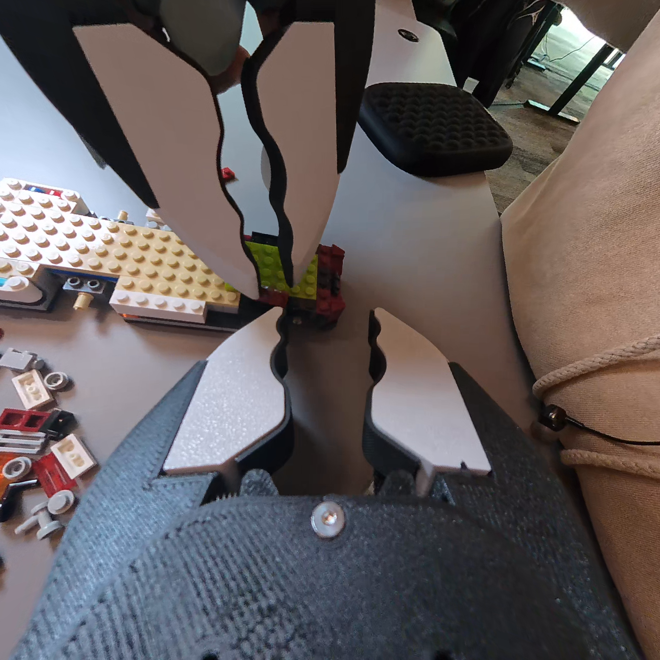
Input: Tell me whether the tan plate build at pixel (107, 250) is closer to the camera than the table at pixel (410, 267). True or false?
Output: True
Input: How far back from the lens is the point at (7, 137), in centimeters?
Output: 17.2 centimeters or so.
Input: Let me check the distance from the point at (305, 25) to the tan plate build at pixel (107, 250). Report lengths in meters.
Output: They're about 0.129 meters apart.
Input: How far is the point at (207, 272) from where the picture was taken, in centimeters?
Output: I'd estimate 14.7 centimeters.
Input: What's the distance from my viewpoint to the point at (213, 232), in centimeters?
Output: 10.1 centimeters from the camera.
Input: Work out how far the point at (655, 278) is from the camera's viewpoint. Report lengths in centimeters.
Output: Roughly 12.8 centimeters.
